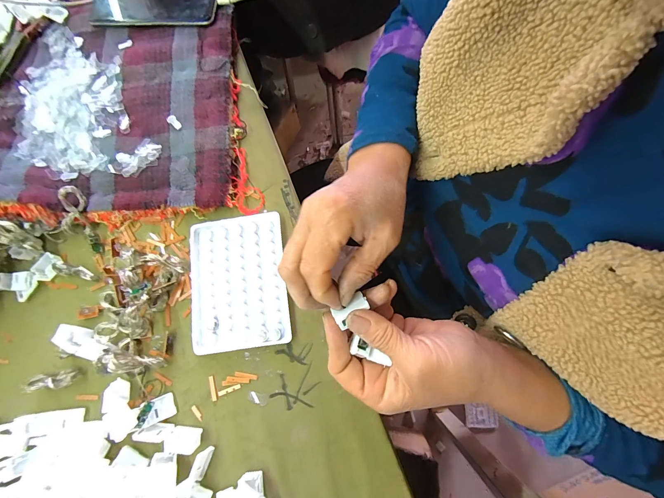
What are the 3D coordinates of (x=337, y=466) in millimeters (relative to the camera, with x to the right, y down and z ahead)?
(4, 183, 253)

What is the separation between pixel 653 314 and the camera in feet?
0.563

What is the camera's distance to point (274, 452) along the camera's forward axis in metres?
0.260

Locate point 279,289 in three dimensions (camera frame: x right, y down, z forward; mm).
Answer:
(-52, 39, 295)

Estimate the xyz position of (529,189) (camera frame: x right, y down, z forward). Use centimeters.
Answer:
(14.0, -4.2, 21.3)

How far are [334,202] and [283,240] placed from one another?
0.136 m

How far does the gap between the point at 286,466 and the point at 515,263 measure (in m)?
0.253

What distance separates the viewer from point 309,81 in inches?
49.63

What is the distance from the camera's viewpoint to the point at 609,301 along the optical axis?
18.5cm

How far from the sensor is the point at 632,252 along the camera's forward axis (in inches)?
5.99

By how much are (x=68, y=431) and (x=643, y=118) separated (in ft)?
1.560

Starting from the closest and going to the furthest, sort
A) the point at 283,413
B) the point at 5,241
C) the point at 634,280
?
1. the point at 634,280
2. the point at 283,413
3. the point at 5,241

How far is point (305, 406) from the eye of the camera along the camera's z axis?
26.7cm

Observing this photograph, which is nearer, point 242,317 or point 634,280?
point 634,280

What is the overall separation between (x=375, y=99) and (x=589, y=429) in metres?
0.311

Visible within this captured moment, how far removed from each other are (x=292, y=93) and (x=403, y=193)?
3.993ft

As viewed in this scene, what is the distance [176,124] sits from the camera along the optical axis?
33.4cm

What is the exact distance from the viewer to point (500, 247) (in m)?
0.240

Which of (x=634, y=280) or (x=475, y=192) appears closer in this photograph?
(x=634, y=280)

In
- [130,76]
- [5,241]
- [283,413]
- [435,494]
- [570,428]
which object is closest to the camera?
[570,428]

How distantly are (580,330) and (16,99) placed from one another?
617 mm

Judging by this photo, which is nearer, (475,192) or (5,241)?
(475,192)

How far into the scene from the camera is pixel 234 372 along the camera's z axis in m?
0.280
